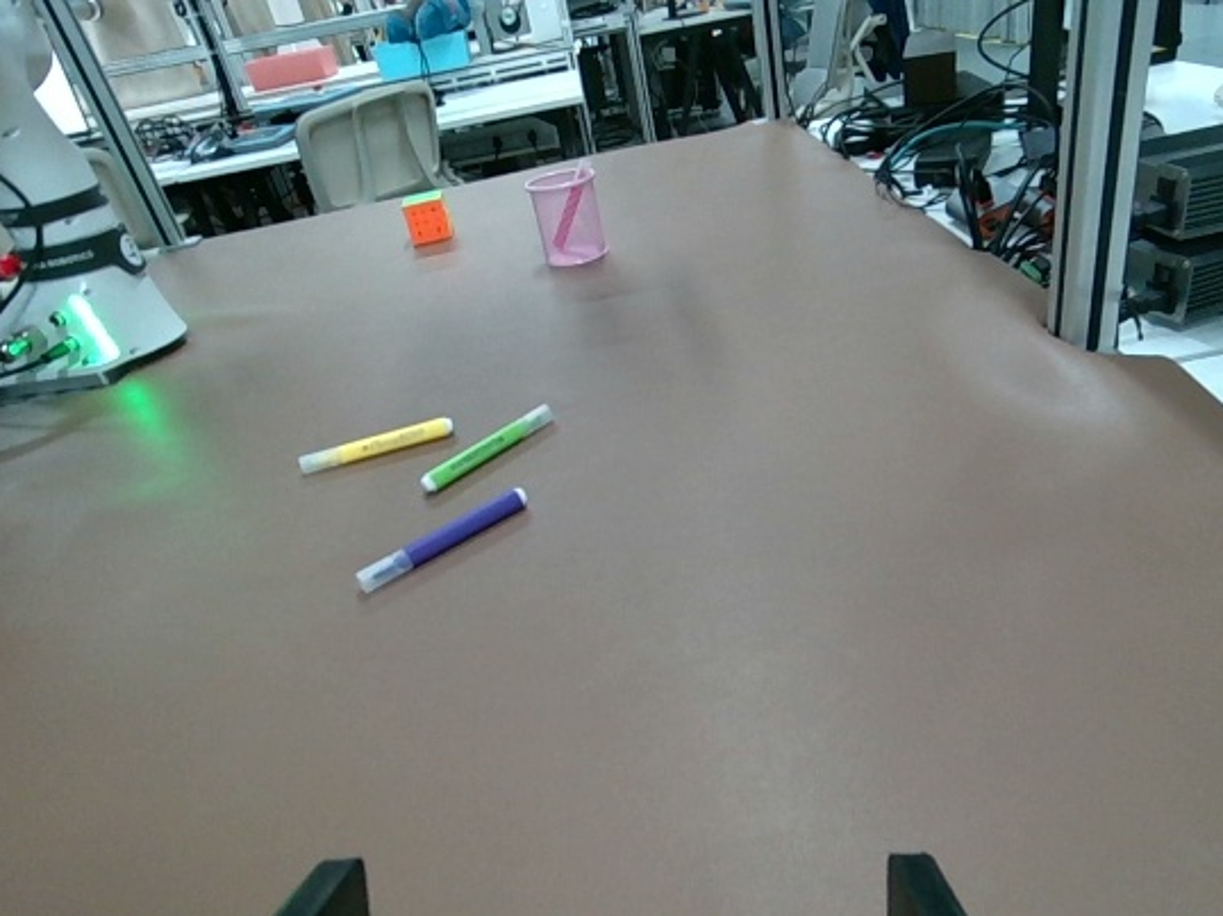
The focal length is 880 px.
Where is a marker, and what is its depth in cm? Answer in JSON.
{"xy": [421, 551], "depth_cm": 60.5}
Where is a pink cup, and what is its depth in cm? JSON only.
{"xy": [562, 194], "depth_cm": 107.9}
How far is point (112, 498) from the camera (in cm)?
77.6
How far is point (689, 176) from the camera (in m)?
1.43
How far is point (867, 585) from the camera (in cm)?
51.3
